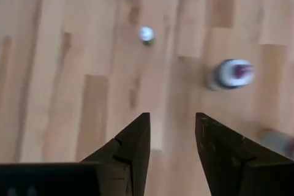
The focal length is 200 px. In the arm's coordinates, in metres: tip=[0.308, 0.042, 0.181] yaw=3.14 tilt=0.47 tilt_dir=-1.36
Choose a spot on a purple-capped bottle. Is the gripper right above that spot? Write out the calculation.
Purple-capped bottle: pixel (230, 73)
Spot straight below the gripper: (176, 111)
Gap right in the picture ≈ 0.055 m
Gap up in the picture ≈ 0.041 m
Picture right, in the arm's axes = (cos(yaw), sin(yaw)) = (cos(3.14), sin(3.14)) = (-1.000, 0.002)
Picture up, in the arm's axes = (-sin(yaw), cos(yaw)) = (-0.002, -1.000)
Move = gap right * picture right + gap up * picture up = 0.055 * (-1.000, 0.002) + 0.041 * (-0.002, -1.000) = (-0.055, -0.041) m
New position = tip + move = (0.308, 0.042) + (-0.055, -0.041) = (0.253, 0.001) m
Length of the move = sqrt((-0.055)^2 + (-0.041)^2) = 0.069 m
Lined up (within 0.02 m)? 0.069 >= 0.02, so no
